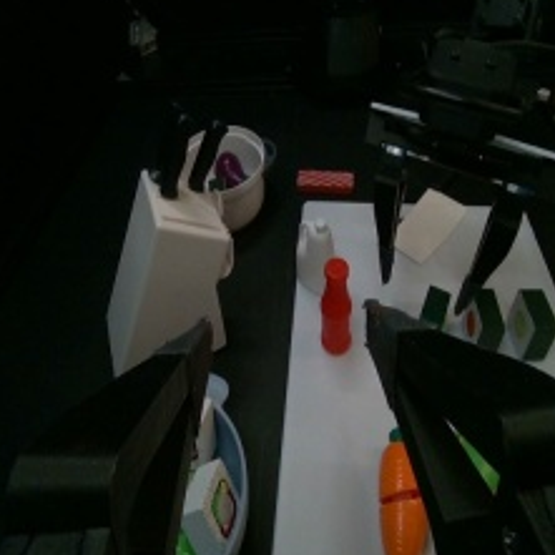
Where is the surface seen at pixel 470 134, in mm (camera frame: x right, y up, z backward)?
(130, 72, -260)

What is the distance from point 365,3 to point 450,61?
0.420 m

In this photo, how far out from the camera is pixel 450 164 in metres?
0.289

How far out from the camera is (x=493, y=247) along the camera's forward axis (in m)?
0.301

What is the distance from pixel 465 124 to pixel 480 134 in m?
0.012

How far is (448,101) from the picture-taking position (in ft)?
0.847

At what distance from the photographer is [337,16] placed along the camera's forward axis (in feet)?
2.062

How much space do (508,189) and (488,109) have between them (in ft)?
0.176

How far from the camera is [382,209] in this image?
31.6cm

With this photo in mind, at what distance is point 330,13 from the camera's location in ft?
2.070

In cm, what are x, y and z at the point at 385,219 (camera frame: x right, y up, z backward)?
(8.8, 3.5, -31.9)

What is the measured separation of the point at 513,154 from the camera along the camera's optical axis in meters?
0.268

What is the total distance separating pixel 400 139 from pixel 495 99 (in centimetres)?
6.7

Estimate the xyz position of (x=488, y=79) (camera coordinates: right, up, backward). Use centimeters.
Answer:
(14.0, 9.9, -25.5)

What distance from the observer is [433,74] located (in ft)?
0.873

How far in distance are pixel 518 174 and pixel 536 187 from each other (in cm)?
1.3

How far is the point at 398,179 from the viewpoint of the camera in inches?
11.88
